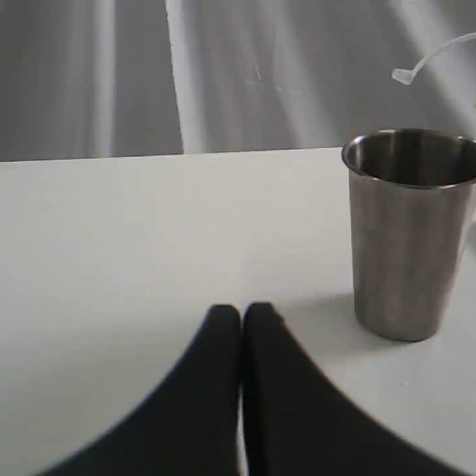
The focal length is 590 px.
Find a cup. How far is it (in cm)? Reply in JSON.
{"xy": [414, 232], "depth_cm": 32.9}
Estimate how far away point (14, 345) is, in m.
0.38
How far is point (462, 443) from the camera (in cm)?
30.9
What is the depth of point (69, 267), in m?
0.46
